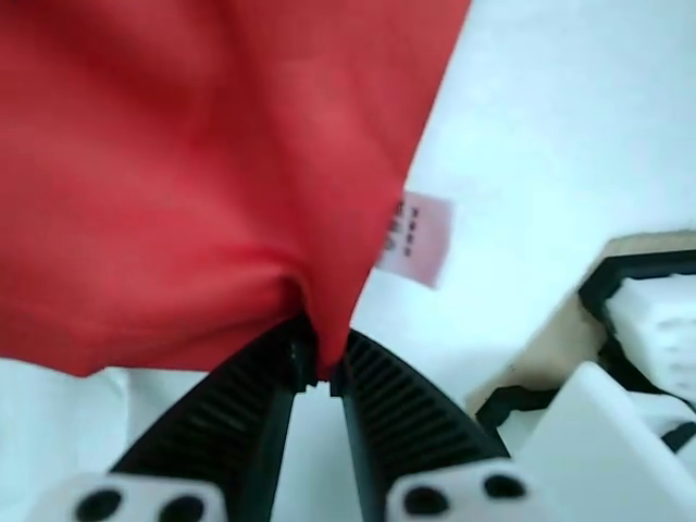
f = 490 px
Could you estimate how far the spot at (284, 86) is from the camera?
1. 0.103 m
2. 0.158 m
1

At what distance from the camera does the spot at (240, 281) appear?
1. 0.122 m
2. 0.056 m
1

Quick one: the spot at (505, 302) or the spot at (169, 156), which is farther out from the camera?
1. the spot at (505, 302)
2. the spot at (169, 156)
1

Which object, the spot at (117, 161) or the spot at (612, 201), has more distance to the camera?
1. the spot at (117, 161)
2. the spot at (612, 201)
2

